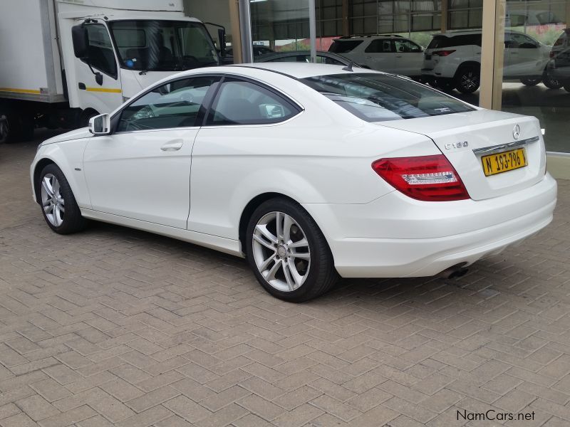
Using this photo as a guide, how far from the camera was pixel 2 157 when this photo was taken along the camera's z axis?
39.1ft

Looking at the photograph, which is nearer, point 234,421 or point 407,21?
point 234,421

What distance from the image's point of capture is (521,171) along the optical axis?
4.09m

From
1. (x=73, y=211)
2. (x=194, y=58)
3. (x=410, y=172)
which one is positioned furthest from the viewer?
(x=194, y=58)

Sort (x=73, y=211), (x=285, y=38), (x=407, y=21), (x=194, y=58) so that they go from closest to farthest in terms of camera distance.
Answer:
(x=73, y=211), (x=194, y=58), (x=285, y=38), (x=407, y=21)

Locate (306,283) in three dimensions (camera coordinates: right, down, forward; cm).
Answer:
(14, 46, 412)

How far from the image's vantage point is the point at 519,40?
857cm

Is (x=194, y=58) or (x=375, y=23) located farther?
(x=375, y=23)

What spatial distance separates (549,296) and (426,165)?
145cm

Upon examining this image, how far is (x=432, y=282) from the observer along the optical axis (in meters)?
4.62

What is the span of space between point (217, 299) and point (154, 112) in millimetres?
1761

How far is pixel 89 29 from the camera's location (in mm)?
9781

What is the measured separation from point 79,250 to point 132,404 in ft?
9.72

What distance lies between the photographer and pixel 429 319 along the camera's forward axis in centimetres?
398

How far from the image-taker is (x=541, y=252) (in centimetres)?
517

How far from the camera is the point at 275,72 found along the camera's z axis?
4.59 m

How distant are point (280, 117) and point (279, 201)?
1.95 feet

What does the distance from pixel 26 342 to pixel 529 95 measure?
289 inches

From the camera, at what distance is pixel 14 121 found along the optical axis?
13.2m

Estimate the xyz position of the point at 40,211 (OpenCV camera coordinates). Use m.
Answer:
(-2.86, -0.02, 7.41)

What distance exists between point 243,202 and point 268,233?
0.29 meters

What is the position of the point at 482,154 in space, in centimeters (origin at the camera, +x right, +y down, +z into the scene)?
(119, -36, 382)

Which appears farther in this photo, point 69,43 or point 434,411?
point 69,43
